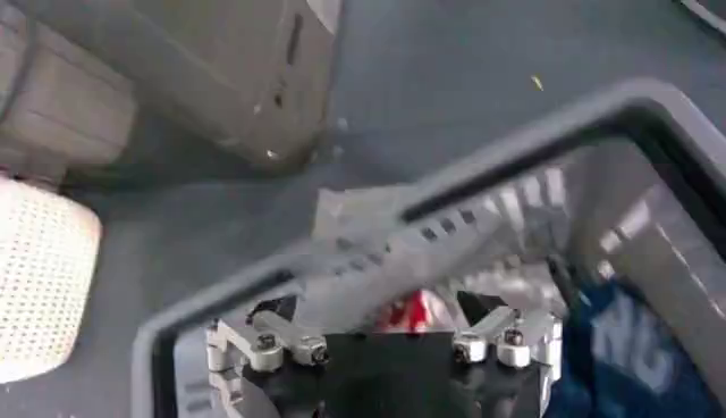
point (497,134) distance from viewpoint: 22 in
